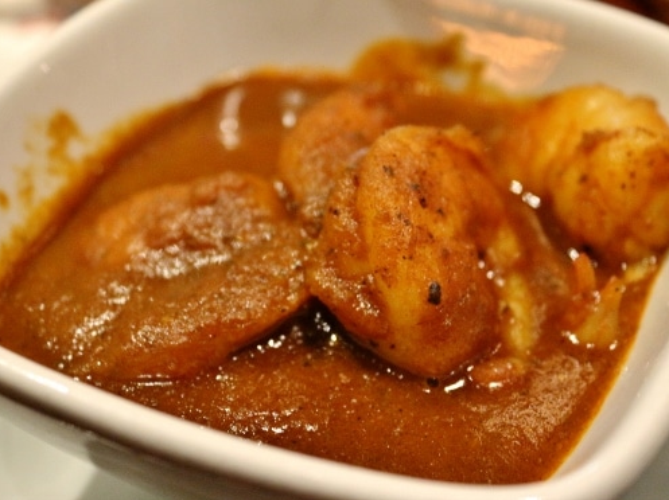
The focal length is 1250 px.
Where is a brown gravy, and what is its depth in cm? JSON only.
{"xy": [314, 347], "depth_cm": 19.3}
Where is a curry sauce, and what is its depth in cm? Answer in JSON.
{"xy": [303, 325], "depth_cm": 19.5}
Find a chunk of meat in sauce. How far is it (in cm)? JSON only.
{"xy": [166, 281], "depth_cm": 19.8}
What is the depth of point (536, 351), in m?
0.192
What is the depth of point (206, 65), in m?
0.245
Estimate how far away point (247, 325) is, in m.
0.188
